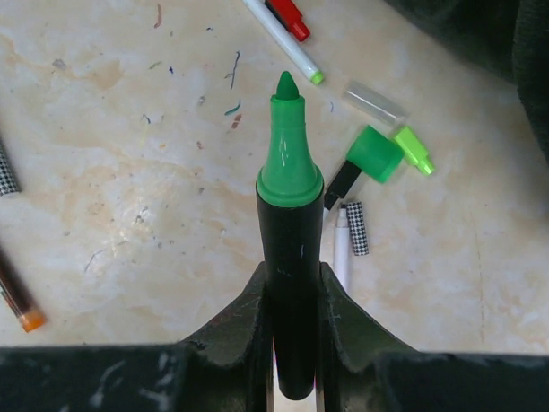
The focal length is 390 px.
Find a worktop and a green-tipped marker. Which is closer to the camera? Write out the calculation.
Worktop: pixel (108, 197), depth ≈ 23.7 cm
Green-tipped marker: pixel (289, 179), depth ≈ 8.7 cm
Depths: 8.7 < 23.7
Closer to the camera: green-tipped marker
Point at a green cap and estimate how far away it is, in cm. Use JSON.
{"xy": [374, 155], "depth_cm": 24.9}
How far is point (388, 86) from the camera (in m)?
0.262
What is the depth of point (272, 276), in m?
0.103
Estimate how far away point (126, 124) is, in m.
0.237
